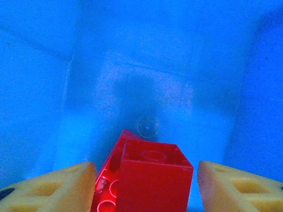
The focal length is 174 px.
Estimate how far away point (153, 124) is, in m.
0.127
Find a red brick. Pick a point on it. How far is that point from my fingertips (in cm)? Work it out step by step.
Where the fingertips would meet: at (146, 171), depth: about 9.3 cm
Red brick: at (152, 178), depth: about 7.4 cm
Ahead = object depth - fingertip depth = 7.4 - 9.3 = -1.9 cm
Right of the fingertips: about 0.3 cm
Down from the fingertips: about -0.4 cm
Total distance = sqrt(ahead^2 + right^2 + down^2) = sqrt((-1.9)^2 + 0.3^2 + (-0.4)^2) = 2.0 cm
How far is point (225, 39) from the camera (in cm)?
12.5
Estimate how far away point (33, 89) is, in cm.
9.3
